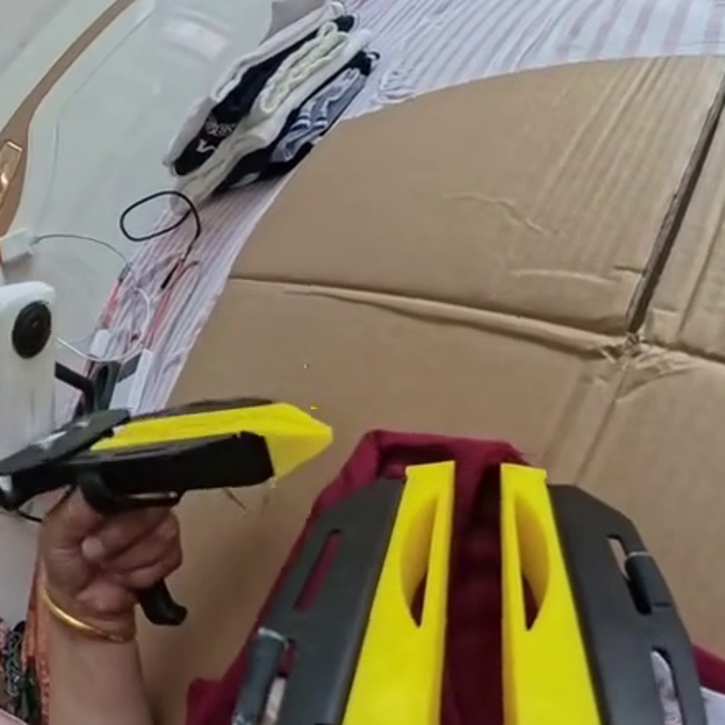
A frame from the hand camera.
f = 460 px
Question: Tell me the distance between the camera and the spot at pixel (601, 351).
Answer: approx. 28 cm

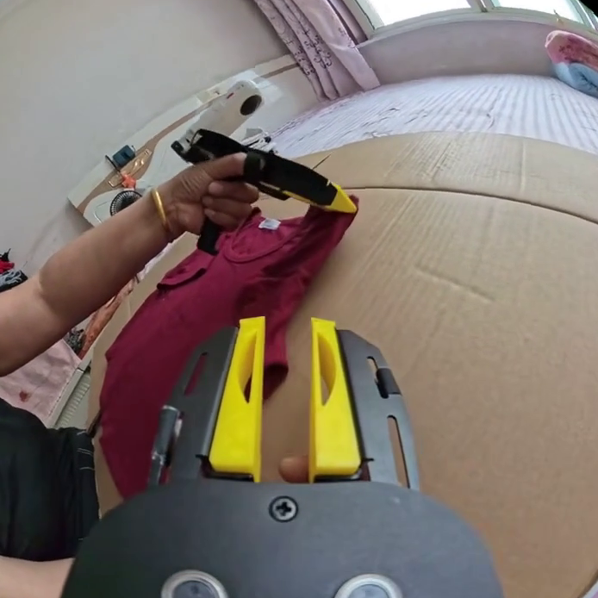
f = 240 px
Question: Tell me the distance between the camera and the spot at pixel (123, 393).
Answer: approx. 50 cm

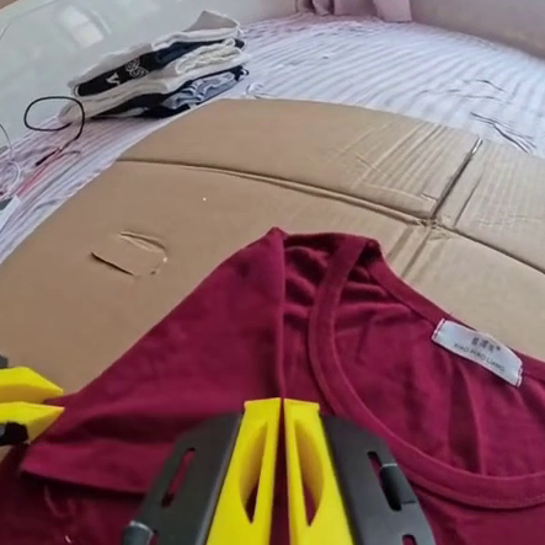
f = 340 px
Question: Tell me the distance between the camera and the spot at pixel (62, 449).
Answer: approx. 28 cm

